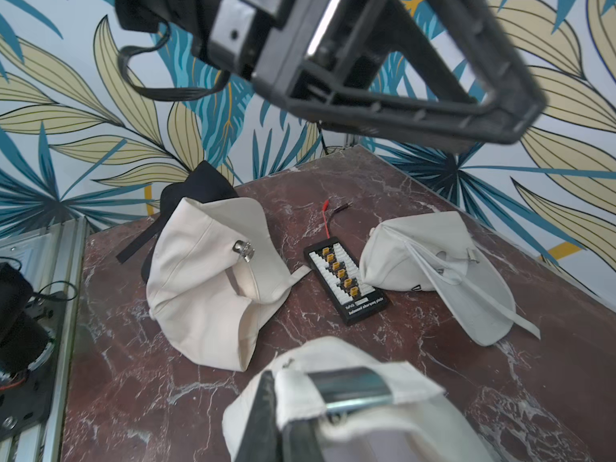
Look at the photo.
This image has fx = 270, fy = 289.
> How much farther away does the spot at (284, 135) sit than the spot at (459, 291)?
32.3 centimetres.
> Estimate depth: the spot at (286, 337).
38.5 centimetres.
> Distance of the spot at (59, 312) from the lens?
38.9 centimetres.
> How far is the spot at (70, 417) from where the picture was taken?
30.3 centimetres.
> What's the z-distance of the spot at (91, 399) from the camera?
31.8 centimetres.
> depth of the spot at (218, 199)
39.7 centimetres.
